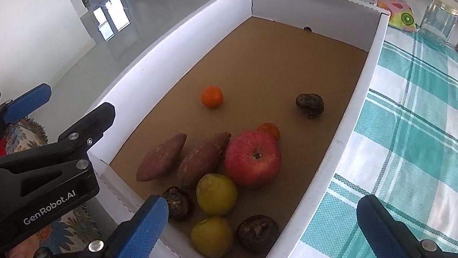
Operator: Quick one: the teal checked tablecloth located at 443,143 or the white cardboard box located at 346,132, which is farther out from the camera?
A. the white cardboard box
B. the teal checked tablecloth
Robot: B
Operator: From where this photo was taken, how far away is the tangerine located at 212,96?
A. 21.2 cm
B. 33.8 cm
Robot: B
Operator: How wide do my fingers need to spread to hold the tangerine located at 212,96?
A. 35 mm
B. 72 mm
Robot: A
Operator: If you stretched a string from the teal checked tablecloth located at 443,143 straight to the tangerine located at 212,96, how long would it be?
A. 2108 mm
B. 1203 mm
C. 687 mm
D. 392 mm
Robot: D
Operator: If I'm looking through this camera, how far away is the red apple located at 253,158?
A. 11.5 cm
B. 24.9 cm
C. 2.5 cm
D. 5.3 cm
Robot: B
